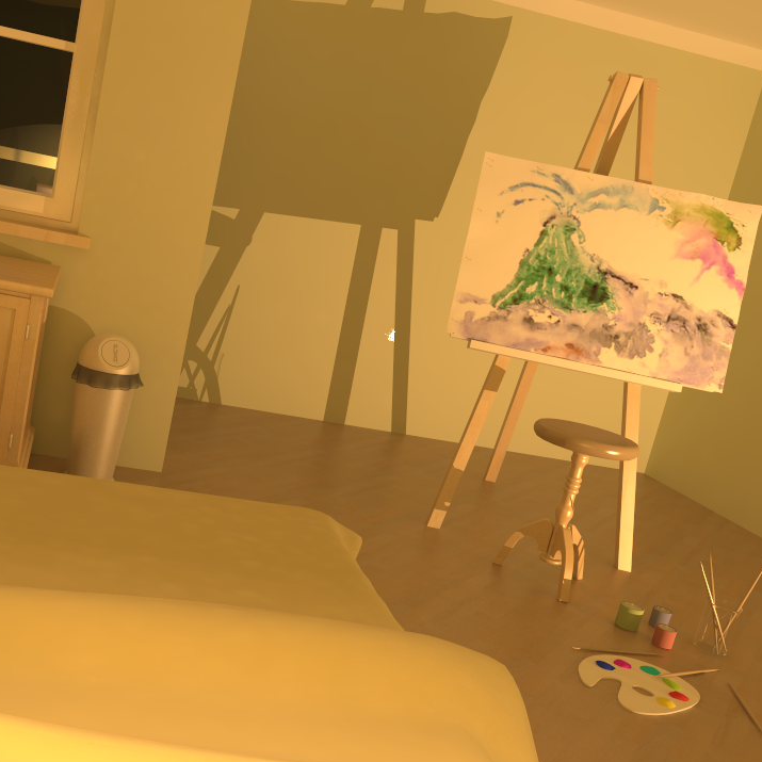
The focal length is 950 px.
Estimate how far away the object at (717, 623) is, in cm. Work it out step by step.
Edge pixels: (723, 605), (708, 651)
Real size ≈ 15.3 cm
Size in the image = √((723 - 708)² + (651 - 605)²) = 48 px
Depth = focal length × real size / size in the image = 950 × 15.3 / 48 = 302.8 cm
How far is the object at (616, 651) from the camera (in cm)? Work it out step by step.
Edge pixels: (572, 648), (660, 655)
Real size ≈ 26.5 cm
Size in the image = √((660 - 572)² + (655 - 648)²) = 88 px
Depth = focal length × real size / size in the image = 950 × 26.5 / 88 = 286.1 cm
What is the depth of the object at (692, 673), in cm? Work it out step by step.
Edge pixels: (657, 676), (718, 670)
Real size ≈ 17.7 cm
Size in the image = √((718 - 657)² + (676 - 670)²) = 61 px
Depth = focal length × real size / size in the image = 950 × 17.7 / 61 = 275.7 cm
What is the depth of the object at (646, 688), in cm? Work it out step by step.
Edge pixels: (579, 663), (696, 703)
Real size ≈ 34.6 cm
Size in the image = √((696 - 579)² + (703 - 663)²) = 124 px
Depth = focal length × real size / size in the image = 950 × 34.6 / 124 = 265.1 cm
